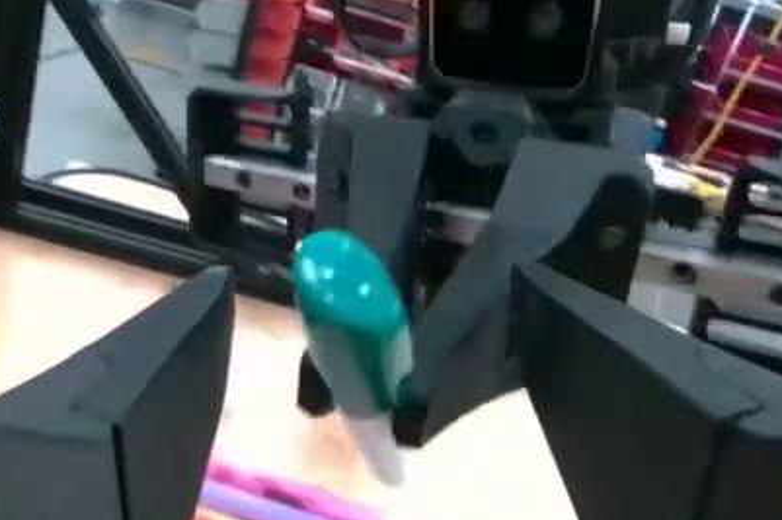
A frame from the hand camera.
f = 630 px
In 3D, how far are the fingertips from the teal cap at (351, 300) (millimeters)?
The teal cap at (351, 300) is 19 millimeters away.
